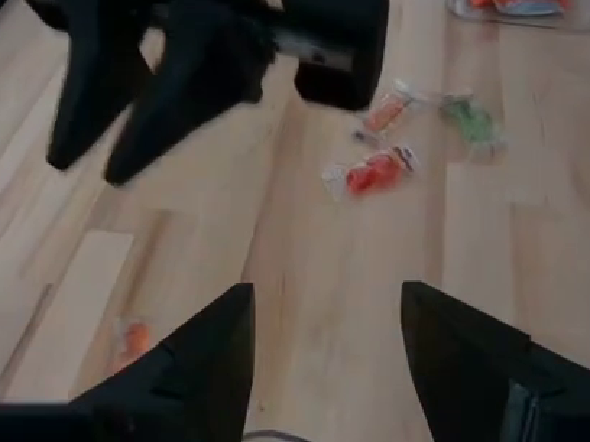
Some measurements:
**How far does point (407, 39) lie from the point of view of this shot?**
approx. 18 inches

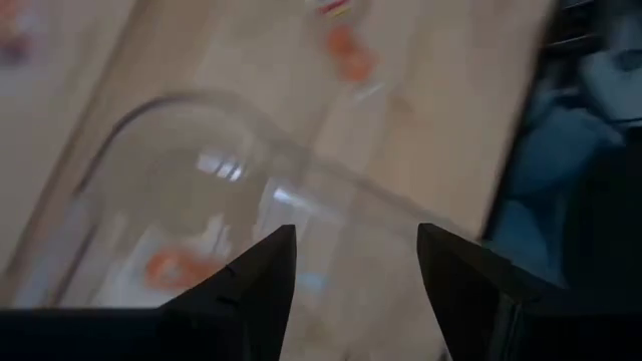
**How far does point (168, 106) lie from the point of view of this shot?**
approx. 8 inches

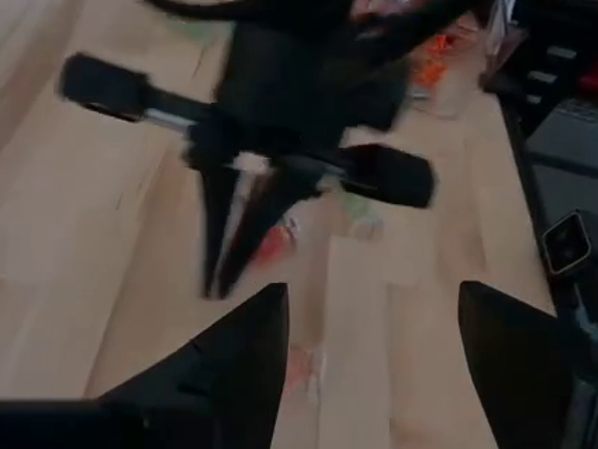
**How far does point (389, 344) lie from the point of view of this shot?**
approx. 13 inches

